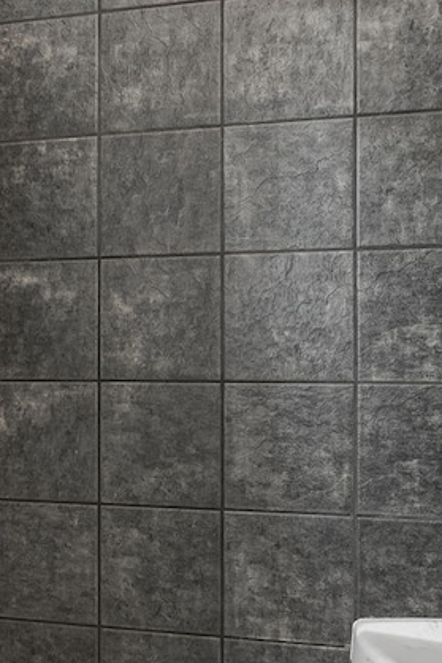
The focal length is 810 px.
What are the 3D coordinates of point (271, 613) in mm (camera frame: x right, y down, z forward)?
(107, 613, 1722)

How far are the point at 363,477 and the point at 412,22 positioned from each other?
95 centimetres

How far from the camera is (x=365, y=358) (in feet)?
5.65

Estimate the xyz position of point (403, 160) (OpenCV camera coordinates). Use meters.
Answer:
(0.37, -0.35, 1.73)

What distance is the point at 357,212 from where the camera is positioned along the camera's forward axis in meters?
1.74

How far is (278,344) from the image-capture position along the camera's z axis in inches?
68.8

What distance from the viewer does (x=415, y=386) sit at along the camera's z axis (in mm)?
1708

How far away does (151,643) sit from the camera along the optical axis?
176cm

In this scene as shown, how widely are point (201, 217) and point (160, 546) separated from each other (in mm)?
733

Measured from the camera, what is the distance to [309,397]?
1.74m

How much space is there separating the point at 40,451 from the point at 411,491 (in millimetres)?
819

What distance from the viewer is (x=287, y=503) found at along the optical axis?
173cm

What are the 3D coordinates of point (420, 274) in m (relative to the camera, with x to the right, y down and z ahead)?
(0.40, -0.11, 1.72)

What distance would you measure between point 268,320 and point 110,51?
27.7 inches

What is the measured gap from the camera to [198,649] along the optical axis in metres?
1.74

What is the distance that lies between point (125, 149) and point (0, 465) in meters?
0.78

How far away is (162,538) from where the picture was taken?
69.4 inches

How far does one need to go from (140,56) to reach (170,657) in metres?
1.34
